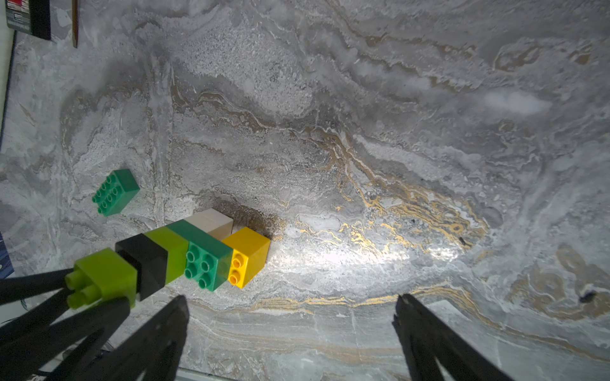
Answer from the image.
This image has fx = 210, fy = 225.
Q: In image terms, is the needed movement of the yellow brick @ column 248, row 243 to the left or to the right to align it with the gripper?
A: Right.
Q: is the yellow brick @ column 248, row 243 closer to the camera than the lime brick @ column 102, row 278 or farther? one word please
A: Farther.
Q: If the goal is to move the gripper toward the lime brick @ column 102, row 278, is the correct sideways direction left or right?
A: Left.
